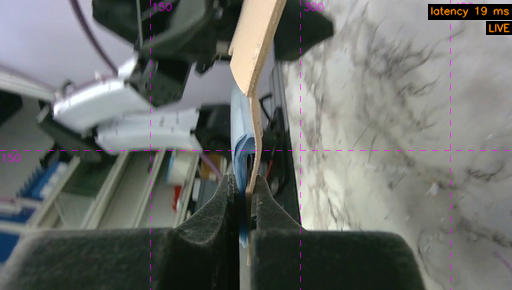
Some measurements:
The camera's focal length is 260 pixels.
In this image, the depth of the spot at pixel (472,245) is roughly 13.8 cm.
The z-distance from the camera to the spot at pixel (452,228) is 15.0 cm.
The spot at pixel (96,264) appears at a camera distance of 3.1 cm.
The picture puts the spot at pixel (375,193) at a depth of 21.7 cm.
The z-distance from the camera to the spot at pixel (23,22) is 61.4 cm.
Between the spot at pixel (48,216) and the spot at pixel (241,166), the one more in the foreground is the spot at pixel (241,166).
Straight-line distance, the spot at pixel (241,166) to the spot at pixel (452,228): 12.9 cm.
